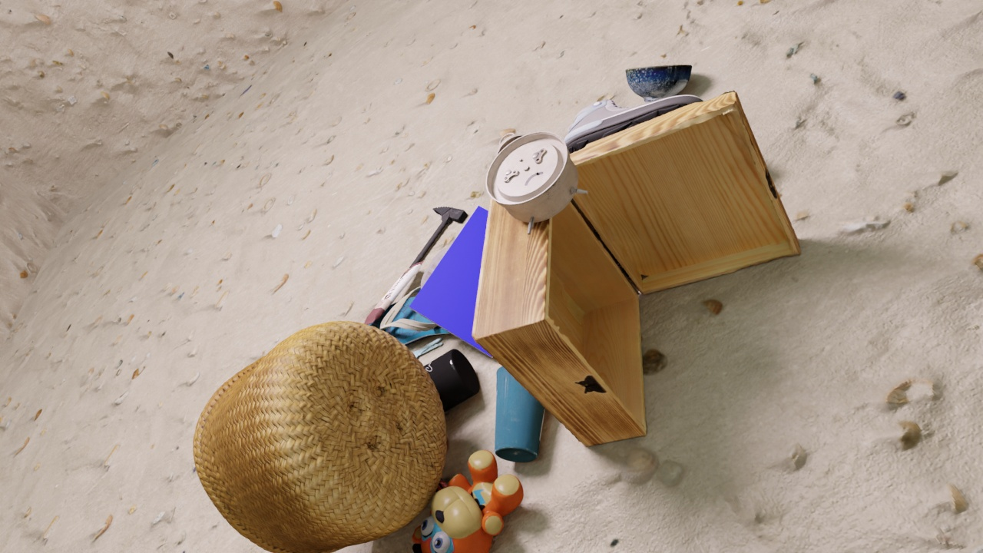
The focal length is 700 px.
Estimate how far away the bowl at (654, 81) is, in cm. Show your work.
Edges: (626, 80), (691, 74)
Actual size ≈ 11.4 cm
Apparent size = √((691 - 626)² + (80 - 74)²) = 65 px
Depth = focal length · actual size / apparent size = 700 · 11.4 / 65 = 122.8 cm
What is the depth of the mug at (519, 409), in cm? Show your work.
Edges: (503, 367), (500, 458)
Actual size ≈ 12.6 cm
Apparent size = √((503 - 500)² + (458 - 367)²) = 91 px
Depth = focal length · actual size / apparent size = 700 · 12.6 / 91 = 96.9 cm
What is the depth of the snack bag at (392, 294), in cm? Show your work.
Edges: (420, 263), (368, 325)
Actual size ≈ 15.2 cm
Apparent size = √((420 - 368)² + (325 - 263)²) = 81 px
Depth = focal length · actual size / apparent size = 700 · 15.2 / 81 = 131.4 cm
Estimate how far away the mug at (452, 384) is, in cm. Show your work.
Edges: (439, 356), (466, 400)
Actual size ≈ 8.1 cm
Apparent size = √((466 - 439)² + (400 - 356)²) = 52 px
Depth = focal length · actual size / apparent size = 700 · 8.1 / 52 = 109.0 cm
